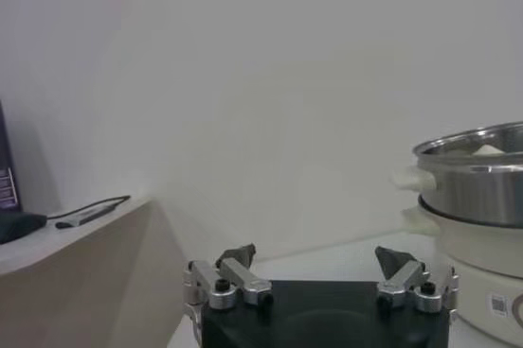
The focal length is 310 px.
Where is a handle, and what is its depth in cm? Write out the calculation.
Position in the image: (413, 179)
Endpoints: (391, 178), (434, 178)
Size in pixels = 434 - 391 = 43 px
True size ≈ 5.4 cm
Distance from the camera = focal length × true size / size in pixels = 310 × 5.4 / 43 = 38.9 cm
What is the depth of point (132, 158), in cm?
67.0
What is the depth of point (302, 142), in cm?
67.2
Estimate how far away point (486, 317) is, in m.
0.347
